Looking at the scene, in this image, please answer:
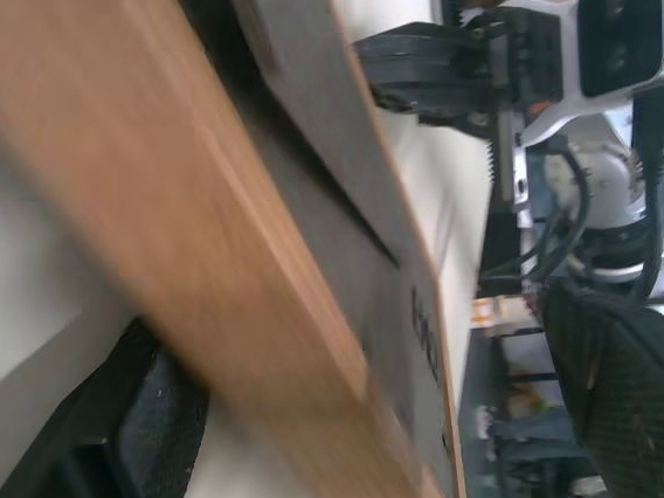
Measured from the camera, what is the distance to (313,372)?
0.201ft

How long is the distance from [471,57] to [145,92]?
0.162 m

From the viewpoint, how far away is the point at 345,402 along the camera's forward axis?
63mm

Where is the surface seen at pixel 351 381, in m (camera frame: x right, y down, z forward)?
(0.003, 0.018, 0.061)

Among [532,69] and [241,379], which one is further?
[532,69]

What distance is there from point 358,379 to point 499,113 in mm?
158

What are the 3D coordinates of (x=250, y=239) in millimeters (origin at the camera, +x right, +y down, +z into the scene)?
(-9, -1, 53)

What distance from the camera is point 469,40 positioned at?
0.599 ft

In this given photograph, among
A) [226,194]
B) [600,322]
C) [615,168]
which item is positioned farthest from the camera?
[615,168]

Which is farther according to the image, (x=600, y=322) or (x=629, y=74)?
(x=629, y=74)

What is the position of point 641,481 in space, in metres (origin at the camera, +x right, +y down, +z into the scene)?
(0.045, 0.034, 0.064)

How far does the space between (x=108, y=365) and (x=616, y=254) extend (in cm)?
32.1

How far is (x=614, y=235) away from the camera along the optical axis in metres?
0.292

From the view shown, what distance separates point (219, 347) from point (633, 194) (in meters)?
0.289

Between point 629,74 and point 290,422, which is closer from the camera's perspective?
point 290,422

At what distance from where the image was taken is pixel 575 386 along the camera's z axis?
80mm

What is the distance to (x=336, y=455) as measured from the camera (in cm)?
7.0

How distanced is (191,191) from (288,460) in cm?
4.9

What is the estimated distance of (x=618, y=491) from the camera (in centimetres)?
7.0

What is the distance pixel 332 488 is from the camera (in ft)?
0.251

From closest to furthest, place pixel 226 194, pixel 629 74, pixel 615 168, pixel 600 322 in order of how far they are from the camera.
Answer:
pixel 226 194 < pixel 600 322 < pixel 629 74 < pixel 615 168

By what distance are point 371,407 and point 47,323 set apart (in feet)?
0.180

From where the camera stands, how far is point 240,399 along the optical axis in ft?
0.227
